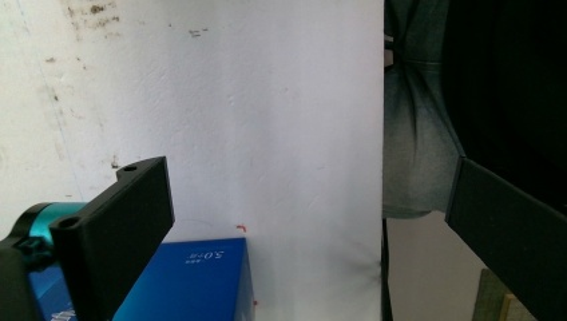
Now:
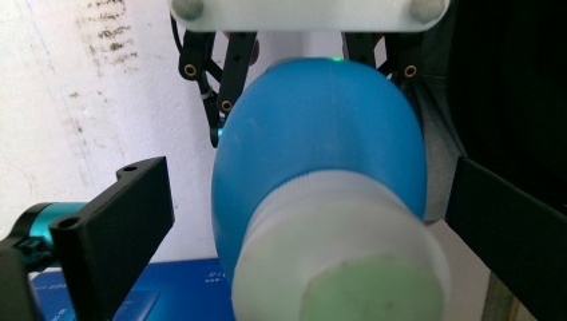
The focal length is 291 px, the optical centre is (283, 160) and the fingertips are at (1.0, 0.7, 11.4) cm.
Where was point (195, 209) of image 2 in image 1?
[178, 187]
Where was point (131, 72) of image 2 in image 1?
[113, 38]
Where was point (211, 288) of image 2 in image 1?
[192, 268]
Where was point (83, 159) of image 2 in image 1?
[59, 131]
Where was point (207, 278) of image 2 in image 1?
[188, 260]
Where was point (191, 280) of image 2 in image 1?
[171, 261]
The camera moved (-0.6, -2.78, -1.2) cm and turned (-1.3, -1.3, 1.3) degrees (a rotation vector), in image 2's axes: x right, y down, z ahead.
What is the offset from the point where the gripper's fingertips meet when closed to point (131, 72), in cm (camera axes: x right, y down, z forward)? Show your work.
In image 1: (113, 38)
Lens distortion: small
Without the rotation = (113, 38) rotated by (1.3, 1.3, -1.3) degrees = (117, 36)
Disparity in y = 36 − 72 = -36 px
Pixels from centre = 36 − 160 = -124 px
Depth = (focal length × move down − pixels from centre × move ahead) / disparity = (291 × (-2.78) − (-124) × (-1.2)) / (-36) = (-808.98 − 148.8) / (-36) = -957.78 / (-36) = 26.6 cm
Right of the camera = (x − centre x) × depth / focal length = (131 − 283) × 26.6 / 291 = -13.9 cm
Down from the camera = (y − centre y) × depth / focal length = (72 − 160) × 26.6 / 291 = -8.0 cm
Offset = (right, down, depth) − fingertips = (-13.9, -8.0, 26.6) − (1.0, 0.7, 11.4) = (-14.9, -8.7, 15.2) cm
Would the fingertips close on that exact spot? no
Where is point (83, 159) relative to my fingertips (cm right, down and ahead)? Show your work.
In image 1: (59, 131)
Lens distortion: small
Without the rotation = (59, 131) rotated by (1.3, 1.3, -1.3) degrees = (68, 130)
Disparity in y = 130 − 159 = -29 px
Pixels from centre = 130 − 160 = -30 px
Depth = (focal length × move down − pixels from centre × move ahead) / disparity = (291 × (-2.78) − (-30) × (-1.2)) / (-29) = (-808.98 − 36) / (-29) = -844.98 / (-29) = 29.1 cm
Right of the camera ≈ -20.2 cm
Down from the camera ≈ -0.1 cm
Offset = (right, down, depth) − fingertips = (-20.2, -0.1, 29.1) − (1.0, 0.7, 11.4) = (-21.2, -0.8, 17.7) cm
Would the fingertips close on that exact spot? no
